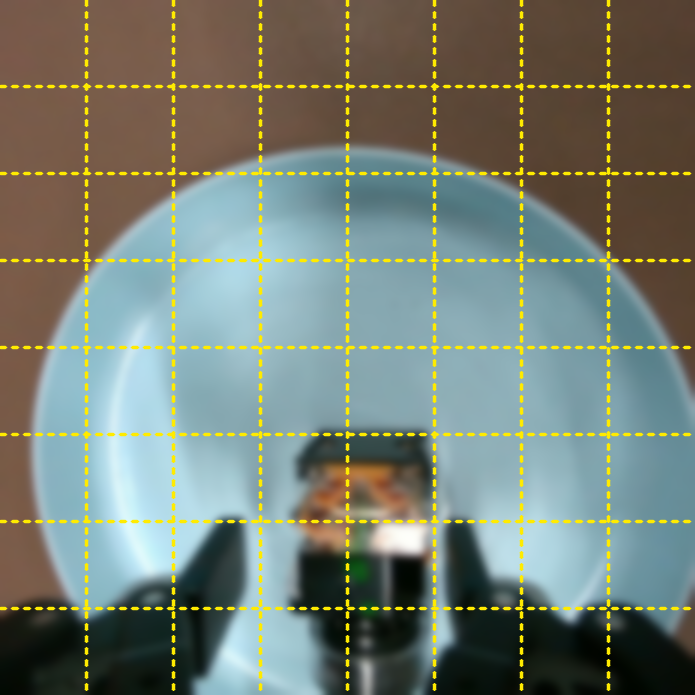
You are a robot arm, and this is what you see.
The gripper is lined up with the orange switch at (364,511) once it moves 7 millimeters to the right and 25 millimeters up.
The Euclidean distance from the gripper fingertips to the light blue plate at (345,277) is 84 millimeters.
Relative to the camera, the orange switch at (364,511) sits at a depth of 140 millimeters.
